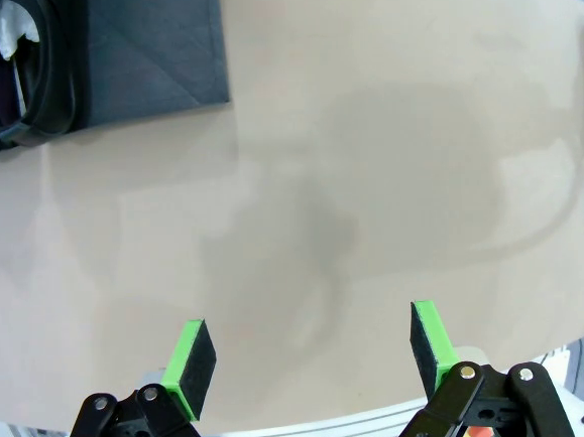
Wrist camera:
Give the depth of the stand at pixel (153,50) relative to the camera. Reply in plain English.
Answer:
The stand at pixel (153,50) sits about 29.0 cm away.
For this image, determine the depth of point (96,323). Reply in plain English.
Answer:
Its depth is about 37.6 cm.
Does the gap between the lens and the shoe at pixel (31,64) exceed 10 cm? Return a boolean.
Answer:
true
What's the camera's distance to point (214,76)? Reply in plain English.
Answer:
Estimated at 30.7 cm.
Report the depth value at point (306,378). Reply in plain English.
Answer:
Point (306,378) sits about 41.2 cm away.
Let me know the depth of point (180,201). Reply in plain English.
Answer:
About 37.6 cm.
Depth estimate for point (247,143), please. Reply in plain English.
Answer:
I'd estimate 37.9 cm.
